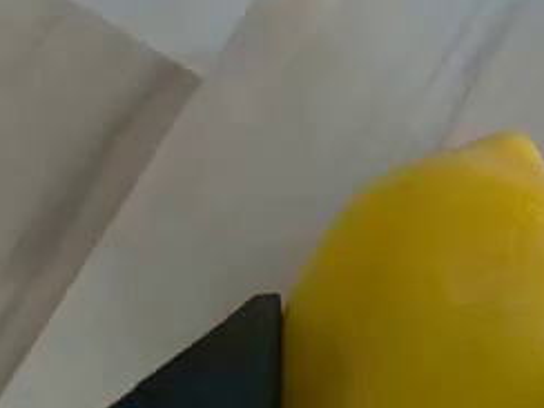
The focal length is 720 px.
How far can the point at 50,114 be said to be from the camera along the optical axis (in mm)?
134

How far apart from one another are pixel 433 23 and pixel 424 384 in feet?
0.240

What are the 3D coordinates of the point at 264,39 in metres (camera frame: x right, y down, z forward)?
(-0.001, -0.030, 0.132)

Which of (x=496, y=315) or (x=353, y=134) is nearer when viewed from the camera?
(x=496, y=315)

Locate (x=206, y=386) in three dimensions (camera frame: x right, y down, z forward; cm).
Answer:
(-0.6, 1.9, 7.6)

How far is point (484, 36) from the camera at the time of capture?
13.0 centimetres

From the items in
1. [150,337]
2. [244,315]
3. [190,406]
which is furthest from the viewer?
[150,337]

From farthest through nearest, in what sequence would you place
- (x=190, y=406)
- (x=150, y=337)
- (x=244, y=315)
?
1. (x=150, y=337)
2. (x=244, y=315)
3. (x=190, y=406)

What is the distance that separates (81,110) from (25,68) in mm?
12

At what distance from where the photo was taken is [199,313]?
12.9 cm

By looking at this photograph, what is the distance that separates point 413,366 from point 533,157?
0.121 feet

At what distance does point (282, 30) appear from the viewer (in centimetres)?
13.2

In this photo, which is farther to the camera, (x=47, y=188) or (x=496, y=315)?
(x=47, y=188)

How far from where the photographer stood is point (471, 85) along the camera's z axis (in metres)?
0.130

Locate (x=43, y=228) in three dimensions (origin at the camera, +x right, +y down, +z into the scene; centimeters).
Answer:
(-3.8, 0.4, 13.2)

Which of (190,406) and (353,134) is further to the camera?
(353,134)

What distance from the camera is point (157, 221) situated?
5.16 inches

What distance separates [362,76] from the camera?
13.1 cm

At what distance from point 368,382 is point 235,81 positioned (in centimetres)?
6.6

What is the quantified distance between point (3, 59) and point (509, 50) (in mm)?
90

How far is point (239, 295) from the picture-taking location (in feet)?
0.424

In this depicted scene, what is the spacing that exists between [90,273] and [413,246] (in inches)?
2.55

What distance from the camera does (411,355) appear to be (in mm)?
85
